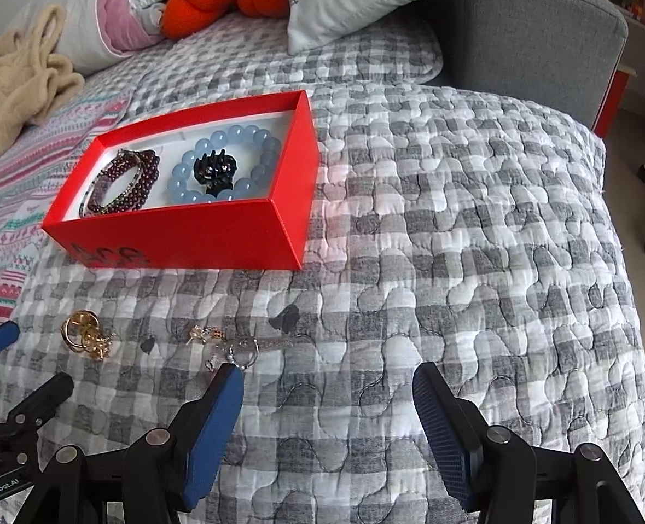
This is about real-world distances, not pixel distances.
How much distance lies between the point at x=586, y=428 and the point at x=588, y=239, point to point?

12.0 cm

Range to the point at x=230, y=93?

32.1 cm

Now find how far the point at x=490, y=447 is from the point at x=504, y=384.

8.5 cm

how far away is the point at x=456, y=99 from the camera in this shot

25.5 cm

